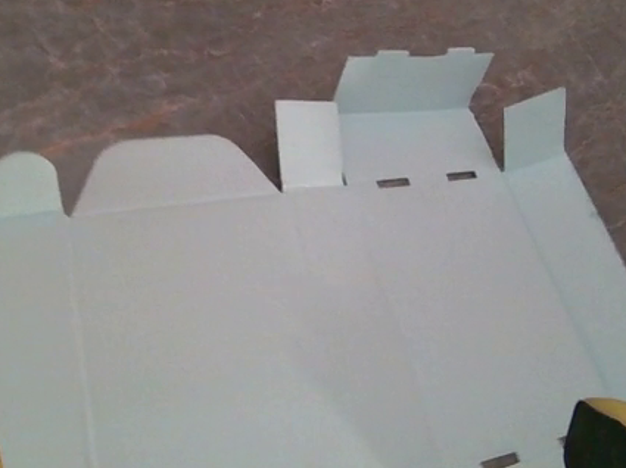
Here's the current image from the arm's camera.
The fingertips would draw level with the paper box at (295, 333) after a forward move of 14 centimeters.
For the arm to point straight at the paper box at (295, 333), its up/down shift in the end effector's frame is 9 centimeters down.
